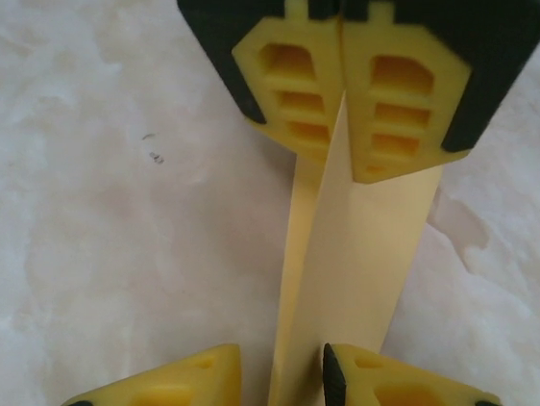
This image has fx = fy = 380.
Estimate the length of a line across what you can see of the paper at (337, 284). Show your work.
Actual size: about 4.5 cm
Endpoints: (284, 266), (395, 304)
Size in the image = sqrt((395 - 284)^2 + (304 - 266)^2) = 117 px
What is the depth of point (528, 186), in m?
0.196
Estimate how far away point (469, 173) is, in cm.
18.6
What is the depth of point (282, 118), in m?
0.084
